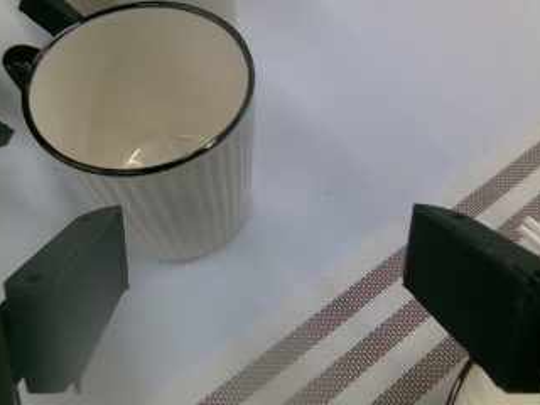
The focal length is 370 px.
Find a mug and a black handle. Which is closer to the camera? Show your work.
Mug: pixel (137, 85), depth ≈ 19.1 cm
Black handle: pixel (17, 59), depth ≈ 16.7 cm
Comparison: 16.7 < 19.1
Closer: black handle
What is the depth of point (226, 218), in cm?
17.8
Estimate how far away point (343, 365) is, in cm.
17.6
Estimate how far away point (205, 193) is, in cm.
14.5
